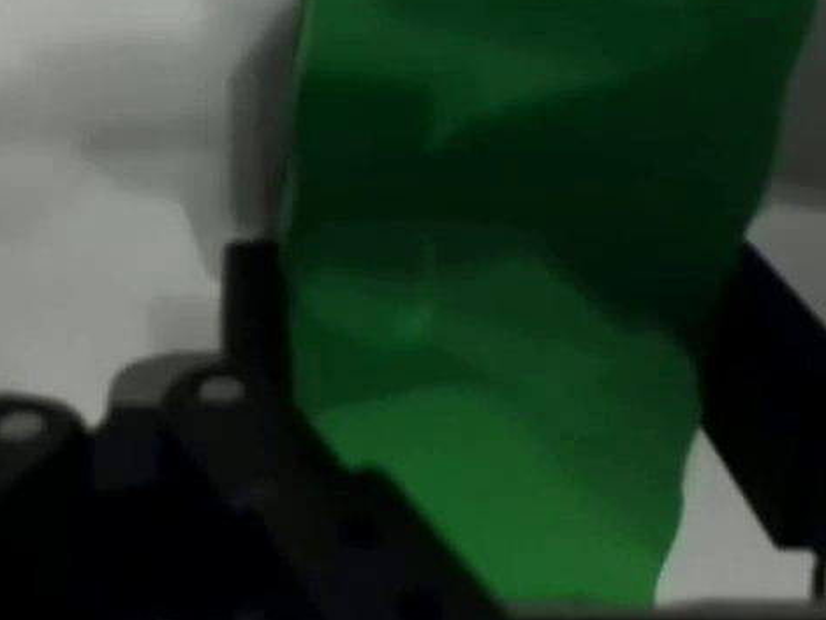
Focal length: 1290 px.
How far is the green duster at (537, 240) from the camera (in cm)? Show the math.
Real size: about 5.3 cm
Edges: (280, 210), (733, 264)
Apparent size = sqrt((733 - 280)^2 + (264 - 210)^2) = 456 px
Distance from the camera = focal length * real size / apparent size = 1290 * 5.3 / 456 = 15.0 cm
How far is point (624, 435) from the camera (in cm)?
15.8
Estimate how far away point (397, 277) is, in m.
0.153
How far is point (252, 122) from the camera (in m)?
0.173
